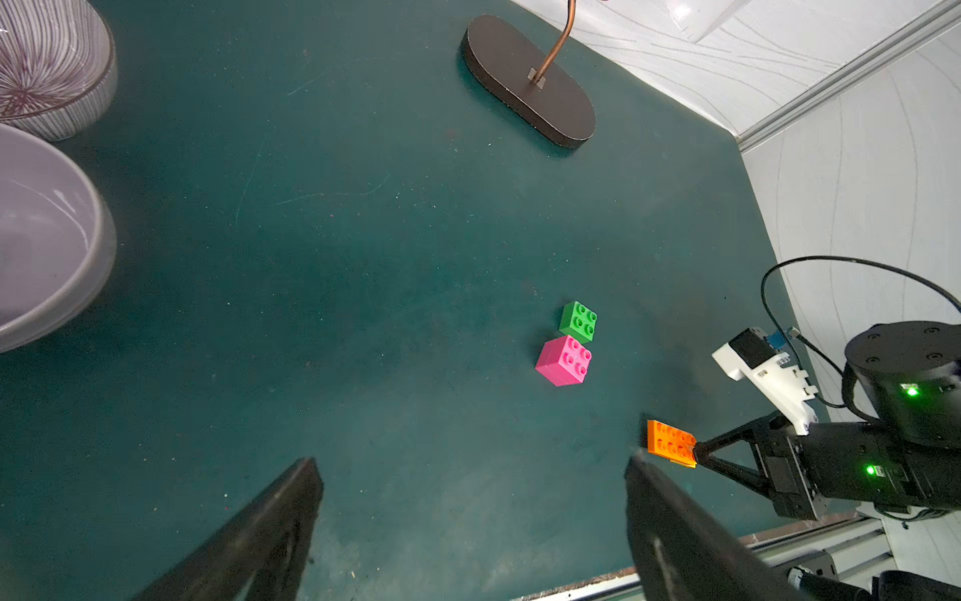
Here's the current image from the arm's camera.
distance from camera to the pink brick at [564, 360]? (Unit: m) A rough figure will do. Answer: 0.31 m.
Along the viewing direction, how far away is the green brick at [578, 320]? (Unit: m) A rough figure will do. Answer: The green brick at [578, 320] sits about 0.36 m away.
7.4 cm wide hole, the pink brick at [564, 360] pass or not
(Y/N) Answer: Y.
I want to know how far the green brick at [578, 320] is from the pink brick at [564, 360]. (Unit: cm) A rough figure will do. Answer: roughly 6 cm
